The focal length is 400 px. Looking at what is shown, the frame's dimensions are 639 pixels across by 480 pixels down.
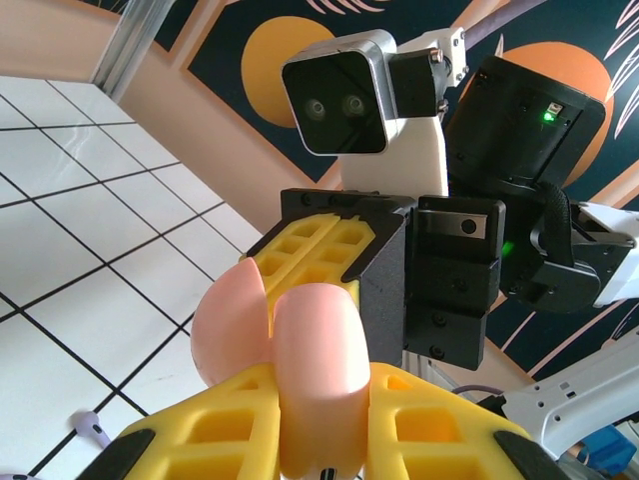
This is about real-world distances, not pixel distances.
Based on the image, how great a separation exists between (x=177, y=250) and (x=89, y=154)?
0.585 ft

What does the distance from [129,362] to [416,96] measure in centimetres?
32.3

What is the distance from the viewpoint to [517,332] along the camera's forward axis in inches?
27.99

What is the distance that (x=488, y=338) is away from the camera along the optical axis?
28.59 inches

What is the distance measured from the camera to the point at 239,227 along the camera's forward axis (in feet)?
2.11

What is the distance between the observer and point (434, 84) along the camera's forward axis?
0.14 metres

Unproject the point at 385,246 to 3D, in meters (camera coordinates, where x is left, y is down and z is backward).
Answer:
(-0.023, 0.001, -0.132)

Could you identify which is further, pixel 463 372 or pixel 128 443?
pixel 463 372

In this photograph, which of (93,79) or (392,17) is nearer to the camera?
(392,17)

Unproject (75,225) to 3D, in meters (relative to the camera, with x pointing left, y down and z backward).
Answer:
(0.256, -0.018, -0.414)

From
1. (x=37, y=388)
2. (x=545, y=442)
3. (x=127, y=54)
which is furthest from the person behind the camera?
(x=127, y=54)

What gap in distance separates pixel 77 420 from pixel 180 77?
60.2 centimetres

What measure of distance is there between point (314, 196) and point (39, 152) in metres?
0.43

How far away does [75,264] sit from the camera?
14.91 inches

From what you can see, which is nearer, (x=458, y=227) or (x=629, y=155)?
(x=458, y=227)

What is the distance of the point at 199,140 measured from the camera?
72.9 centimetres

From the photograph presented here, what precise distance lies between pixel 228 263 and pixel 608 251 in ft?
1.42

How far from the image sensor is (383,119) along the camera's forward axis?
0.15m

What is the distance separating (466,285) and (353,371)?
0.10 meters

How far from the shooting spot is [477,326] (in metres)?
0.15

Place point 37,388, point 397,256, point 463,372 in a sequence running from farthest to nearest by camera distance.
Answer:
point 463,372, point 37,388, point 397,256

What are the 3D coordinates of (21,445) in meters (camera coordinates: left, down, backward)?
(0.191, 0.131, -0.252)

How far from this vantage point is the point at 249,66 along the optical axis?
2.218 ft
